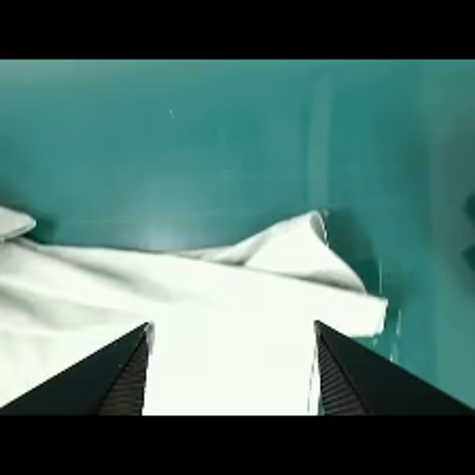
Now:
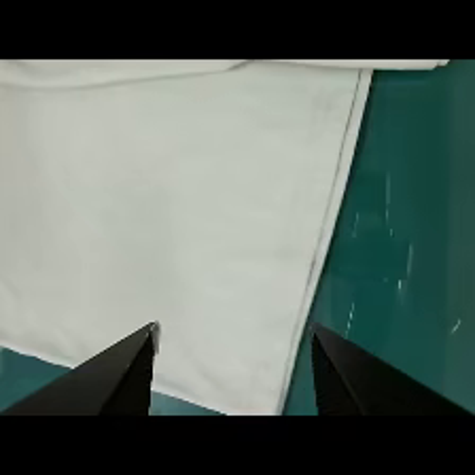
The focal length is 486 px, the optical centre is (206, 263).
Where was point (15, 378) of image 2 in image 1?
out of view
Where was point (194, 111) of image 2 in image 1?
[190, 362]
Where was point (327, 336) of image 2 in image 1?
on the gripper
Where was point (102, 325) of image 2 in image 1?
out of view
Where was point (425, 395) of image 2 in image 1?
on the gripper
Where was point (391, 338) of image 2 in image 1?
out of view
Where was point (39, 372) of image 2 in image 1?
out of view
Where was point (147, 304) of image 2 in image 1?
out of view
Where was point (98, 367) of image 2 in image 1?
on the gripper
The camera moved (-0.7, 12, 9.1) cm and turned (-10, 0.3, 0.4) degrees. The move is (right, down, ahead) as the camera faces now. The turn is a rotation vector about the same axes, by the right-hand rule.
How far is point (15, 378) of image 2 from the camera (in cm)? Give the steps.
Same point in image 1: out of view, so can't triangulate
Depth ≈ 42.9 cm
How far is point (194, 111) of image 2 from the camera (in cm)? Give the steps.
Same point in image 1: (190, 362)
Lens distortion: small
Corrected for the turn = (190, 362) rotated by (10, -0.3, -0.4) degrees = (188, 276)
Shift in y = 276 - 111 = 165 px
Pixels from centre = 276 - 263 = 13 px
Depth = (focal length * move down - pixels from centre * move ahead) / shift = (486 * 12 - 13 * 9.1) / 165 = (5832 - 118.3) / 165 = 5713.7 / 165 = 34.6 cm
